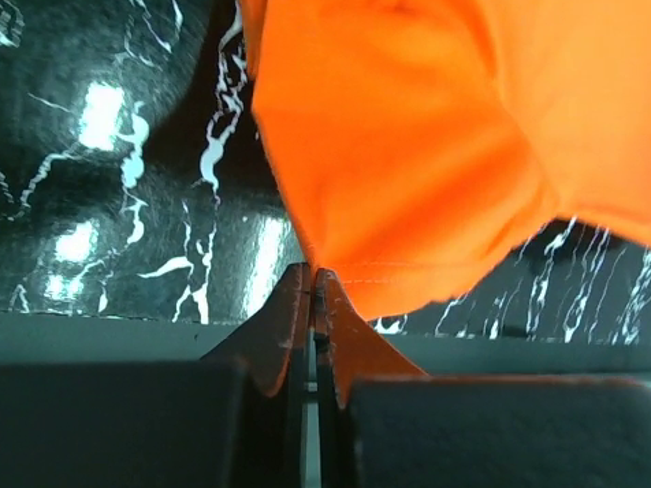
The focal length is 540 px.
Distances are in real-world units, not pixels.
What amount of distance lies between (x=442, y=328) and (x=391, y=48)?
187 millimetres

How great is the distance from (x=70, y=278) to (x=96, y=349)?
0.111 feet

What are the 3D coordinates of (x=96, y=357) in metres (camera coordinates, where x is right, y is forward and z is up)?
(-0.097, 0.225, -0.048)

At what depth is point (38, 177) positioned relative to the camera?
19.4 centimetres

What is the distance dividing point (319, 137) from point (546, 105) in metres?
0.182

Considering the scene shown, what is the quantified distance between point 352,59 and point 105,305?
15.0cm

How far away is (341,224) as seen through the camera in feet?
0.742

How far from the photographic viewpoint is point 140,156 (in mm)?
213

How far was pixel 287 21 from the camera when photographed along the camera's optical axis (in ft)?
0.708

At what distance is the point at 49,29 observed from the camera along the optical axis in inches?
7.19

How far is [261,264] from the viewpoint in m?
0.260

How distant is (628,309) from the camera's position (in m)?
0.500

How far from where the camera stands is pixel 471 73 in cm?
27.7

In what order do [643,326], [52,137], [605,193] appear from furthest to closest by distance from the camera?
[643,326] → [605,193] → [52,137]

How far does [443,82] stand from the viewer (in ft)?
0.868

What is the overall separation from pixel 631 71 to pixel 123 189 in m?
0.366

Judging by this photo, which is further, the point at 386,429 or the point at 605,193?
the point at 605,193

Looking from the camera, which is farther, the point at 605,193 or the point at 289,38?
the point at 605,193

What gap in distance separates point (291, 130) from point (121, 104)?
6.8 cm

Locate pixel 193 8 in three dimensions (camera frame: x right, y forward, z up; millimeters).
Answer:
(-53, 208, 94)

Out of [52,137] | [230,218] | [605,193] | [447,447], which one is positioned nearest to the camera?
[447,447]

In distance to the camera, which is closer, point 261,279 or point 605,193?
point 261,279

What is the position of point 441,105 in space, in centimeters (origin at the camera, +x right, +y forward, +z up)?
(5.7, 26.3, 6.9)
